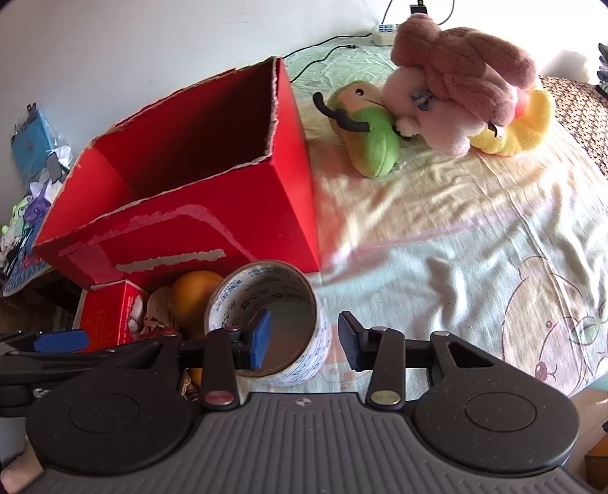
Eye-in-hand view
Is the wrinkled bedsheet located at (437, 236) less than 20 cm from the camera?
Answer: No
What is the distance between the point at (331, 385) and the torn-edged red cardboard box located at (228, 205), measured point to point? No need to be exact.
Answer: ~15 cm
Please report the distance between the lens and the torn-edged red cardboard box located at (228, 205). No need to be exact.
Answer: ~18 cm
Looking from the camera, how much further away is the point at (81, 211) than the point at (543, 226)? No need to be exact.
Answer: ~7 cm
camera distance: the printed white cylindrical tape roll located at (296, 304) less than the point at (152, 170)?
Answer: Yes
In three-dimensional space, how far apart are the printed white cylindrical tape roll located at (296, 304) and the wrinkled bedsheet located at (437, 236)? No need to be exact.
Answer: ~14 cm
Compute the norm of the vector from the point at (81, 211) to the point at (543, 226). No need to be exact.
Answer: ~54 cm
